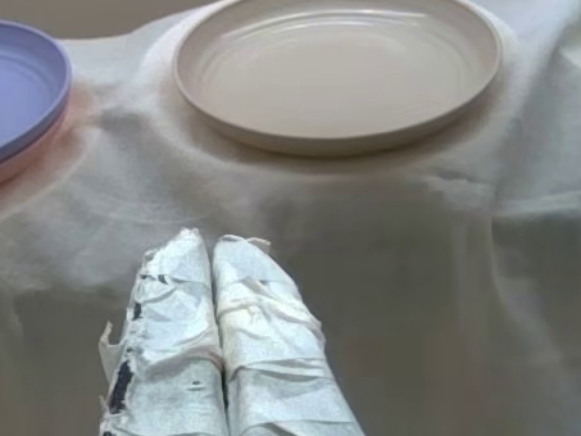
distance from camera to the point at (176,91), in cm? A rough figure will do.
Relative to the camera, the point at (176,91) sits at a depth of 54 cm.
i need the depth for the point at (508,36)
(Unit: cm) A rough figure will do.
The point at (508,36) sits 58 cm from the camera.
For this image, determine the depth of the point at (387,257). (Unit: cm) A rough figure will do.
The point at (387,257) lies at roughly 48 cm from the camera.
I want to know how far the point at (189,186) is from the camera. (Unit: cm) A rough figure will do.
Looking through the camera, the point at (189,186) is about 49 cm away.
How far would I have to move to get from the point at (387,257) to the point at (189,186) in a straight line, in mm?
As the crow flies, the point at (387,257) to the point at (189,186) is 119 mm.
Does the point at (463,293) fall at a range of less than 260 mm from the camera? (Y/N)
N
